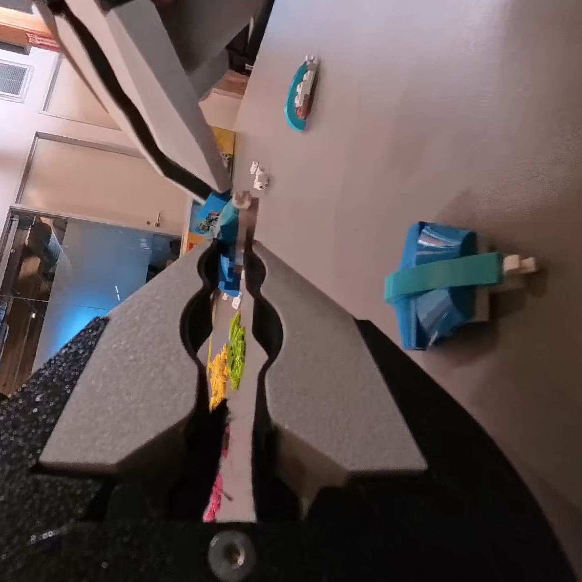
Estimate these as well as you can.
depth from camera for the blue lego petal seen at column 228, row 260 0.142 m.
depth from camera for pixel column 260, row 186 0.390 m.
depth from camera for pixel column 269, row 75 0.471 m.
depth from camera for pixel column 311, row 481 0.070 m.
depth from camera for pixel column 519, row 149 0.118 m.
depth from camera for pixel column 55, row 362 0.076 m.
